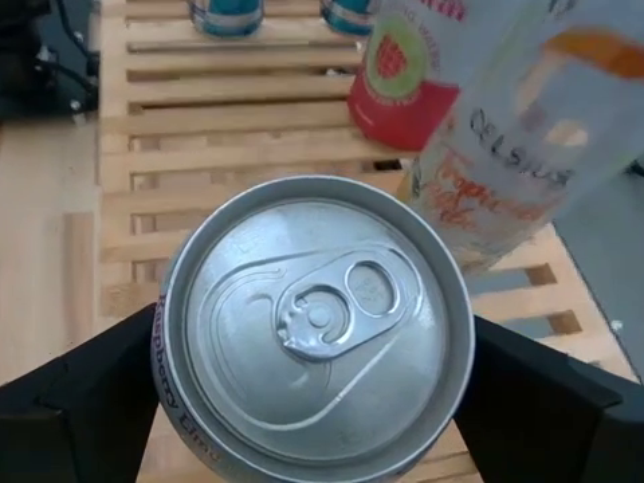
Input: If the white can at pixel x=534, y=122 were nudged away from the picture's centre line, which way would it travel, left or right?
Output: Right.
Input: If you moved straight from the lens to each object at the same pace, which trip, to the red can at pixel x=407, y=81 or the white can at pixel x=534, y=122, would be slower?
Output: The red can.
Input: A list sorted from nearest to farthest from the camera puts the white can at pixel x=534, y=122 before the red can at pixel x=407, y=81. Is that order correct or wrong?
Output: Correct.
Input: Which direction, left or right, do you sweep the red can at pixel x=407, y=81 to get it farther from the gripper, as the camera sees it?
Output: Right.
